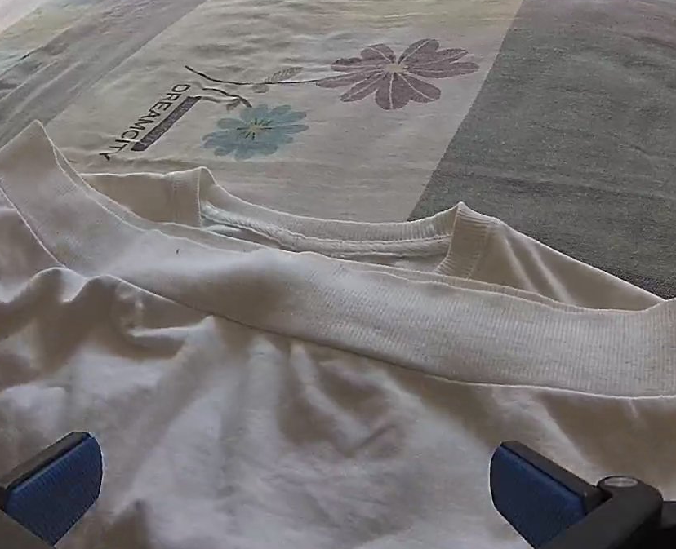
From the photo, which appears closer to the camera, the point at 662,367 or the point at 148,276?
the point at 662,367

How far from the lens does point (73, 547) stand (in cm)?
18.8

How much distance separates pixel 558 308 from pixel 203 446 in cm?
14.5

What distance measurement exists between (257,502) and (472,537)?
73 mm

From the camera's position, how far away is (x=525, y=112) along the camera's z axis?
348 mm

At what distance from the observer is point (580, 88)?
1.160ft

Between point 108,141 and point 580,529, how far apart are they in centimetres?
42.9

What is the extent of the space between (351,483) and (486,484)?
0.147ft

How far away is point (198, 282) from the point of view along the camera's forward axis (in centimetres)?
26.7

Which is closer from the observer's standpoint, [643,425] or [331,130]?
[643,425]

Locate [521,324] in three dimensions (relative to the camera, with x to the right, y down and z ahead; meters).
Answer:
(0.069, 0.018, 0.223)

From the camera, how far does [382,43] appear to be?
452 millimetres

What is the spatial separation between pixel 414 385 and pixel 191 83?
34.9 cm

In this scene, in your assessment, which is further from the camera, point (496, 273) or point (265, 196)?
point (265, 196)

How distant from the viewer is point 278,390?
0.731ft

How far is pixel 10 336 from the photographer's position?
0.249 meters

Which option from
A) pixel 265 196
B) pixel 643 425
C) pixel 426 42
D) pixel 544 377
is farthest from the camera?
pixel 426 42

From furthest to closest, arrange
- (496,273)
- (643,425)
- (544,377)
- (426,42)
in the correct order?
(426,42), (496,273), (544,377), (643,425)

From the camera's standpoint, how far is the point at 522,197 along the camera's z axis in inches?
11.57

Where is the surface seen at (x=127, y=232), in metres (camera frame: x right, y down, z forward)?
(-0.108, -0.023, 0.303)

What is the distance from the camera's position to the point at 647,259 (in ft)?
0.816

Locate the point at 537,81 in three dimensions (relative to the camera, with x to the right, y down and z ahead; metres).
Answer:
(0.130, -0.126, 0.369)

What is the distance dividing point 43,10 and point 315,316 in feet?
2.710
